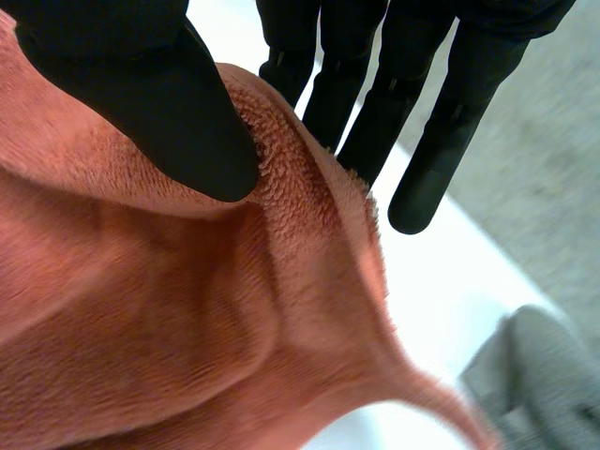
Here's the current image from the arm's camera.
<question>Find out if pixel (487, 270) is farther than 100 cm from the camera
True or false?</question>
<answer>false</answer>
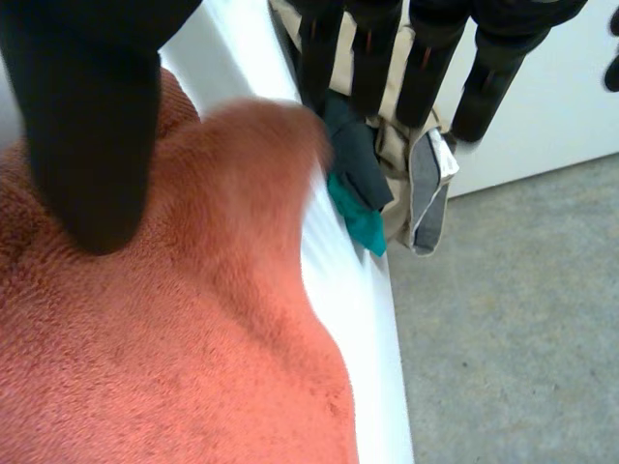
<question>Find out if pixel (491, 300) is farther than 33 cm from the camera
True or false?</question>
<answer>true</answer>
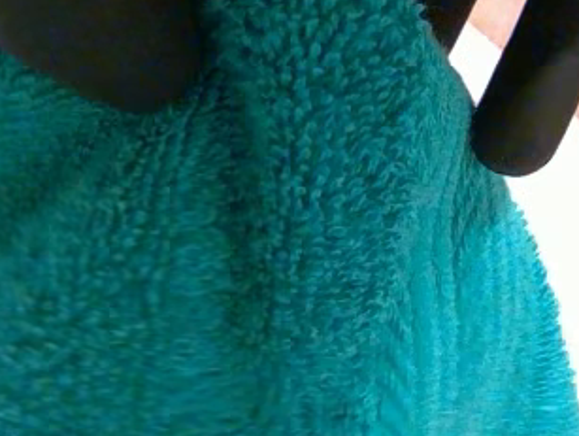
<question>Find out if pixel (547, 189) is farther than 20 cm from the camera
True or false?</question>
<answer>true</answer>
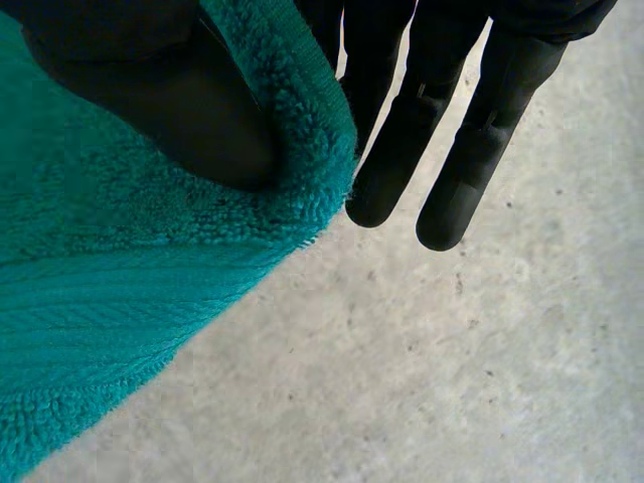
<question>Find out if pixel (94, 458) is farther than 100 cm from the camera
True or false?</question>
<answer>false</answer>
